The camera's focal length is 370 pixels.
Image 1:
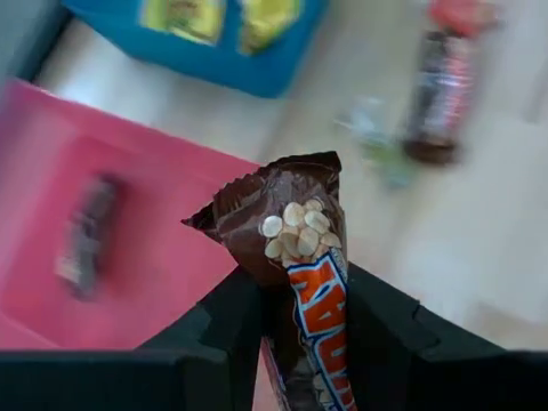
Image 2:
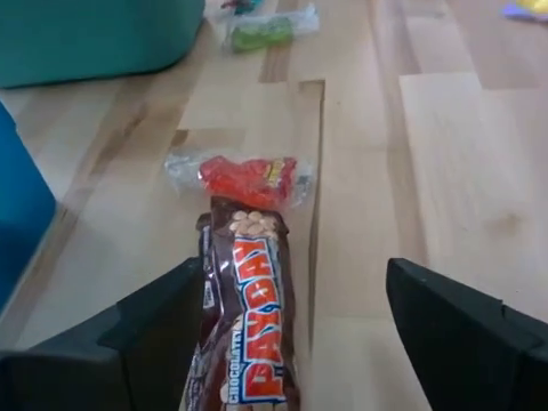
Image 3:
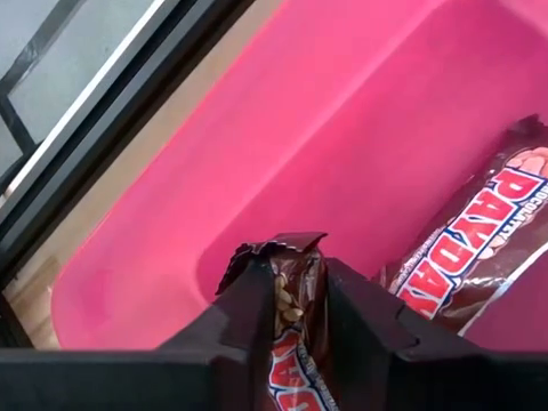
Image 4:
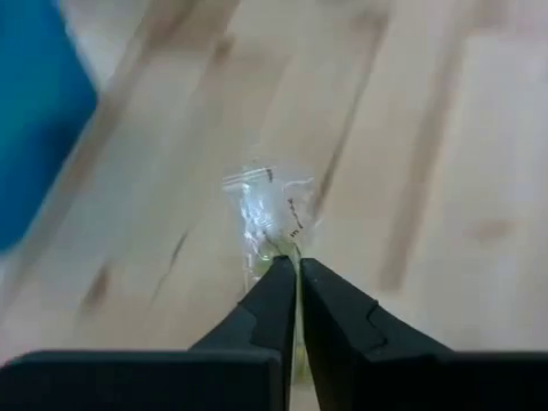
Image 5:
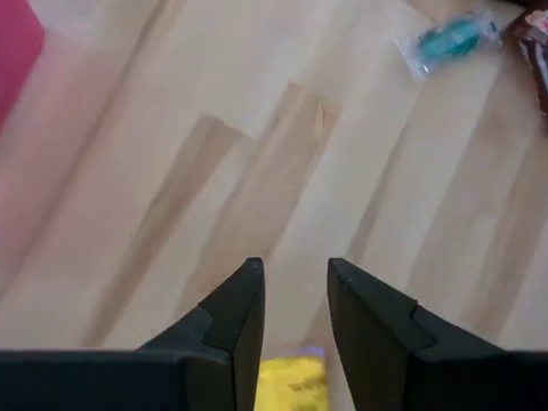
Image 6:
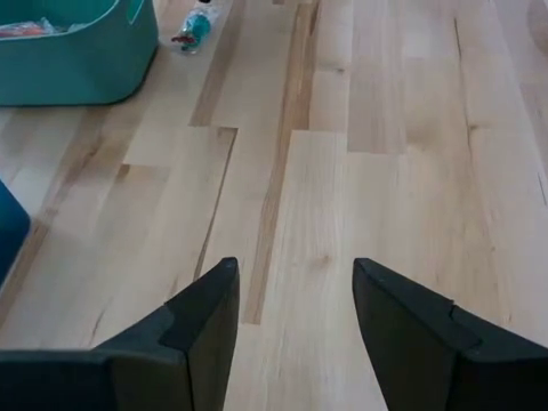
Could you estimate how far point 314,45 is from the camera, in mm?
Depth: 351 mm.
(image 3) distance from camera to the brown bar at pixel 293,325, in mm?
About 89 mm from the camera.
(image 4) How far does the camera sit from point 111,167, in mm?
Maybe 189 mm.
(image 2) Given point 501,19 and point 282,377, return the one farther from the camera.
It's point 501,19.
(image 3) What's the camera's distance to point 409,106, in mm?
Approximately 144 mm.
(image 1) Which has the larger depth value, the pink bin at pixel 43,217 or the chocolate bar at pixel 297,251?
It's the pink bin.
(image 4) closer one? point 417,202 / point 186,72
Point 417,202.
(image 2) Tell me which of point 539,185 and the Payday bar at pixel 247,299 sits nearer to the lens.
The Payday bar at pixel 247,299, I think.
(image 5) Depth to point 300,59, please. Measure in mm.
Approximately 258 mm.
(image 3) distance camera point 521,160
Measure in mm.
119 mm, roughly.
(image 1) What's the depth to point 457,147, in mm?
Approximately 255 mm.
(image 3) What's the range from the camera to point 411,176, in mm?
I'd say 144 mm.
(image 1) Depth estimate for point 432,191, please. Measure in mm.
Approximately 261 mm.
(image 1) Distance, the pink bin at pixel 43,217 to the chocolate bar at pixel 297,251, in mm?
roughly 305 mm
